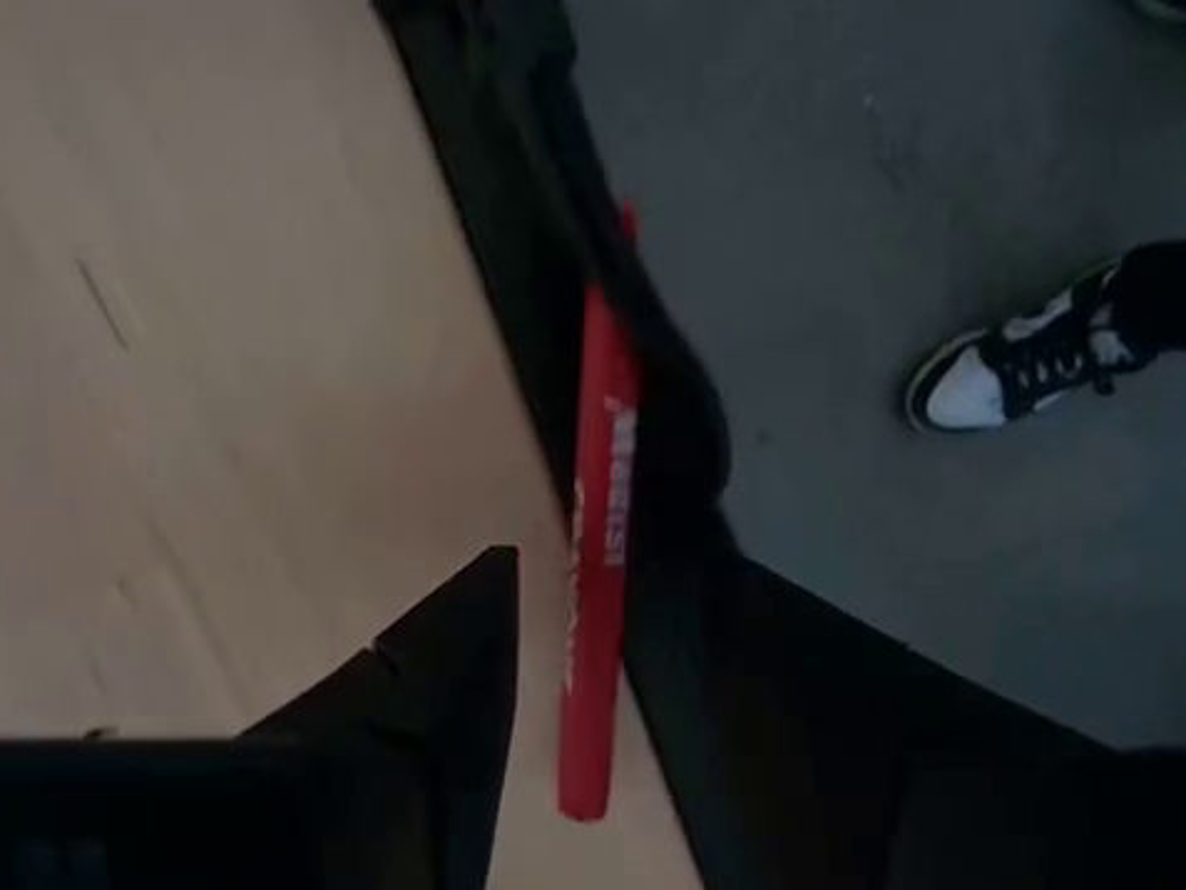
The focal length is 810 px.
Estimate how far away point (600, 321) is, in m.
0.113
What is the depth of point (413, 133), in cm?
11.5
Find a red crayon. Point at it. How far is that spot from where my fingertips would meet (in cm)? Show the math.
Where the fingertips would meet: pixel (624, 595), depth ≈ 11.0 cm
Red crayon: pixel (597, 448), depth ≈ 11.6 cm
Forward = object depth - fingertip depth = 11.6 - 11.0 = 0.6 cm
Right of the fingertips ≈ -0.3 cm
Down from the fingertips ≈ -2.0 cm
Distance = sqrt(forward^2 + right^2 + down^2) = sqrt(0.6^2 + (-0.3)^2 + (-2.0)^2) = 2.1 cm
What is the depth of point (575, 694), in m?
0.123
